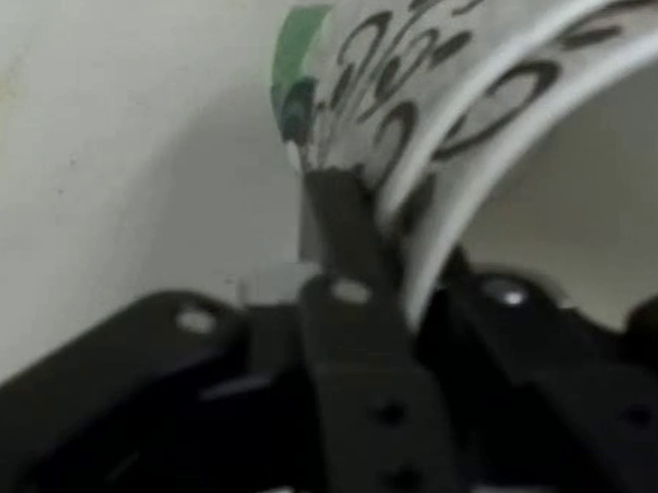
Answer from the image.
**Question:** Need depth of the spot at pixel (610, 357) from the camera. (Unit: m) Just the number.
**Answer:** 0.13

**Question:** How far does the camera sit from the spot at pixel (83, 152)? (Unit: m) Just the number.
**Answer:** 0.33

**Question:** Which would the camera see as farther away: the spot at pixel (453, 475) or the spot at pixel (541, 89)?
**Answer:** spot at pixel (541, 89)

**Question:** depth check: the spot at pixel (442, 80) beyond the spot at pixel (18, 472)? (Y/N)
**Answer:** Y

